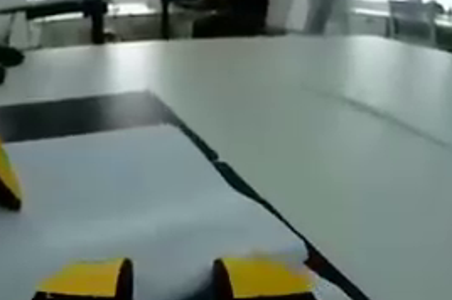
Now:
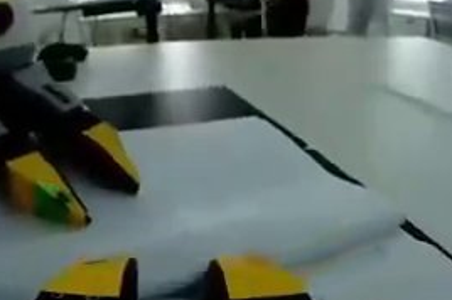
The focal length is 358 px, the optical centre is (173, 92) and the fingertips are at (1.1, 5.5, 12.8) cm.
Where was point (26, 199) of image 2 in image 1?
out of view
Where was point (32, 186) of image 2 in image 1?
out of view
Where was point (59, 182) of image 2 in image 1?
out of view
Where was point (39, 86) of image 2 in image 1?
out of view
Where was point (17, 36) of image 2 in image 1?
out of view
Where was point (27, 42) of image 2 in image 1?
out of view
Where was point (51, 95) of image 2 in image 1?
out of view
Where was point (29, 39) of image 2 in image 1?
out of view
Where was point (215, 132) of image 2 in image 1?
[124, 141]
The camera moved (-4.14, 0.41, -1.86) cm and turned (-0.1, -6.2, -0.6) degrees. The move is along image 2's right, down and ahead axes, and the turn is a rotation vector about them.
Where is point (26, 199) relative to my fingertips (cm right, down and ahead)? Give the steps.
Same point in image 1: out of view, so can't triangulate
Depth ≈ 17.6 cm
Right of the camera ≈ -8.0 cm
Down from the camera ≈ 5.8 cm
Offset = (right, down, depth) − fingertips = (-8.0, 5.8, 17.6) − (1.1, 5.5, 12.8) = (-9.1, 0.3, 4.8) cm
Between the fingers? no
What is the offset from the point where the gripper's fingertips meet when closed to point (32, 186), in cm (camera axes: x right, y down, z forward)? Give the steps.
Same point in image 1: out of view, so can't triangulate
Depth ≈ 17.1 cm
Right of the camera ≈ -7.3 cm
Down from the camera ≈ 4.9 cm
Offset = (right, down, depth) − fingertips = (-7.3, 4.9, 17.1) − (1.1, 5.5, 12.8) = (-8.4, -0.6, 4.3) cm
Between the fingers? no
